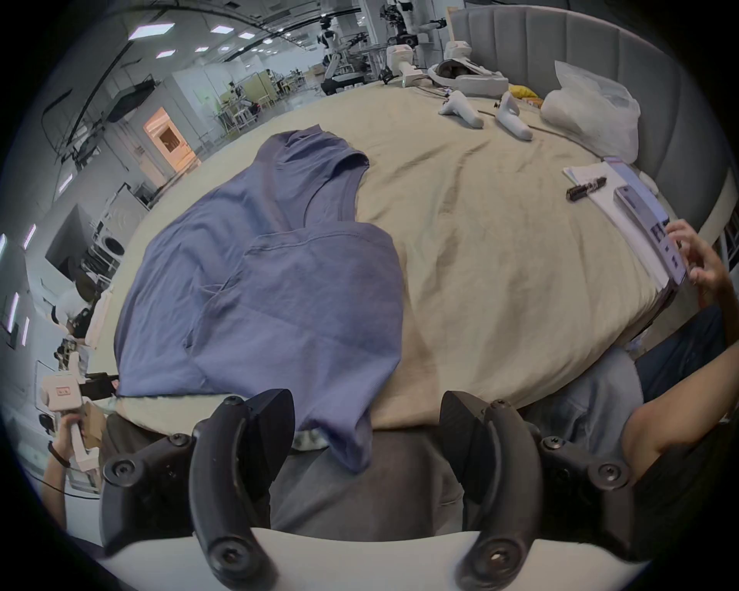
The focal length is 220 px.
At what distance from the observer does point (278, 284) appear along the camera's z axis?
0.189 m

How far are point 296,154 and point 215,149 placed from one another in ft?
19.178

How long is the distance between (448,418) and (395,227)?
0.165 meters

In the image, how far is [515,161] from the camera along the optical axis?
0.216 metres

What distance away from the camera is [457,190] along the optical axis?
20.7cm

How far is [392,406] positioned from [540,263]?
16.7 cm

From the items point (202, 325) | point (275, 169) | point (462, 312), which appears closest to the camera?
point (462, 312)

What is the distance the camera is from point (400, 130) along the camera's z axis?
30.9 centimetres

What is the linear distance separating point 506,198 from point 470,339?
161mm

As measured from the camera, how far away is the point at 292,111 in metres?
0.672

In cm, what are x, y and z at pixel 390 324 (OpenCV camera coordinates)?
(1.5, 2.0, 15.4)

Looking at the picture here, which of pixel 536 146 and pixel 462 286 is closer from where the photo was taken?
pixel 462 286

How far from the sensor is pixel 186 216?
39.6 centimetres

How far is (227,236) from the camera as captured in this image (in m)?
0.274

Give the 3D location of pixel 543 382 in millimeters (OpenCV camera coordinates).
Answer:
(124, 62, 115)

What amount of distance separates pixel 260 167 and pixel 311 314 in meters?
0.350

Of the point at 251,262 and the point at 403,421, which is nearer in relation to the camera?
the point at 403,421

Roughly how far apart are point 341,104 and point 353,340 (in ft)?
2.432

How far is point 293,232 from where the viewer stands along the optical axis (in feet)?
0.718

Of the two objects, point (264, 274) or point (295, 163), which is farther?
point (295, 163)

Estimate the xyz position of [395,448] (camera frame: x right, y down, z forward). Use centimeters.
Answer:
(1.7, 10.0, 12.0)

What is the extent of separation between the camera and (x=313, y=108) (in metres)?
0.586

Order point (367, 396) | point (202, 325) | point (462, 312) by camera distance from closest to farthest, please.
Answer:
point (367, 396), point (462, 312), point (202, 325)
